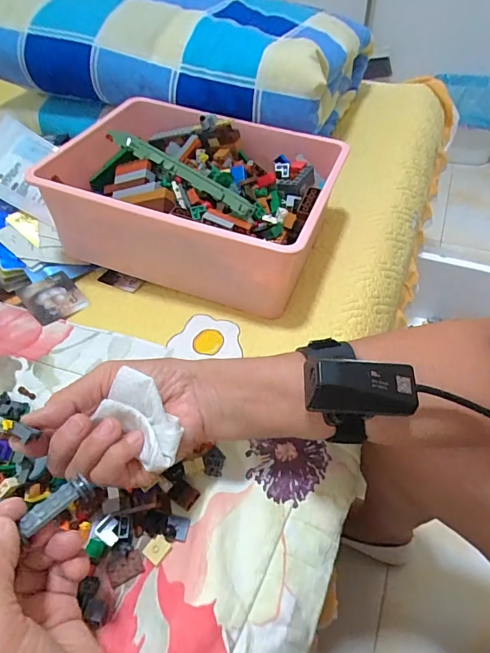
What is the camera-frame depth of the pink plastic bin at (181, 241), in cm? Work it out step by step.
Opposite edges: (28, 172), (305, 262)
Physical size across the view ≈ 36.2 cm
Apparent size = √((305 − 28)² + (262 − 172)²) = 291 px
Focal length ≈ 430 px
Depth = focal length × physical size / apparent size = 430 × 36.2 / 291 = 53.5 cm
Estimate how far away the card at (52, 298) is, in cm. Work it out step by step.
Opposite edges: (27, 310), (74, 282)
Physical size across the view ≈ 6.3 cm
Apparent size = √((74 − 27)² + (310 − 282)²) = 55 px
Depth = focal length × physical size / apparent size = 430 × 6.3 / 55 = 49.3 cm
